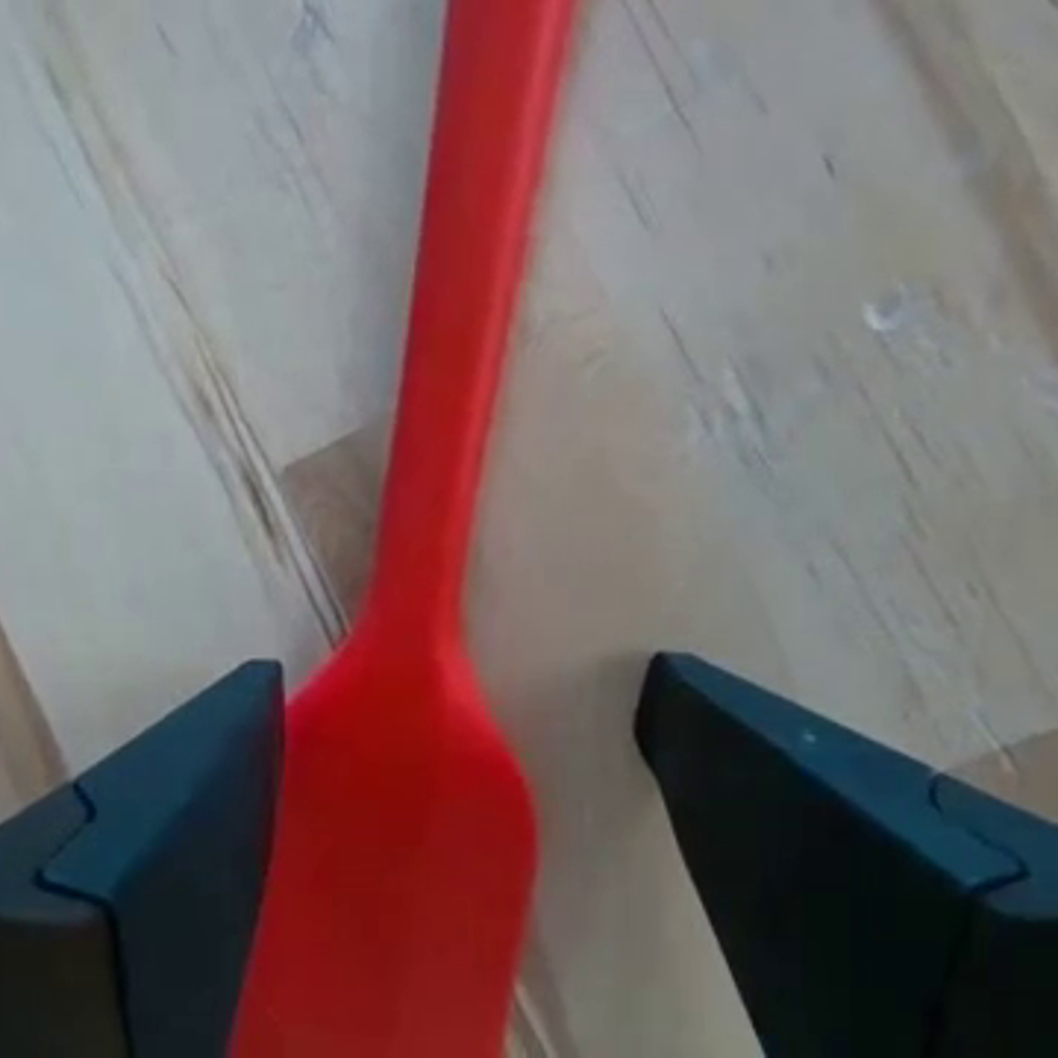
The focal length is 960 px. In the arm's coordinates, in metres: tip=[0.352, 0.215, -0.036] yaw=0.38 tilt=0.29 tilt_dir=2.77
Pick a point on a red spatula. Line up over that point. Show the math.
Red spatula: pixel (436, 559)
Going straight down, the gripper lands at: (490, 691)
Gap right in the picture ≈ -0.005 m
Gap up in the picture ≈ 0.017 m
Picture right, in the arm's axes = (cos(yaw), sin(yaw)) = (cos(0.38), sin(0.38)) = (0.929, 0.371)
Picture up, in the arm's axes = (-sin(yaw), cos(yaw)) = (-0.371, 0.929)
Move = gap right * picture right + gap up * picture up = -0.005 * (0.929, 0.371) + 0.017 * (-0.371, 0.929) = (-0.011, 0.014) m
Target = tip + move = (0.352, 0.215) + (-0.011, 0.014) = (0.341, 0.229) m
Distance to move = sqrt((-0.011)^2 + 0.014^2) = 0.018 m
Lined up before the move (within 0.02 m)? 0.018 < 0.02, so yes
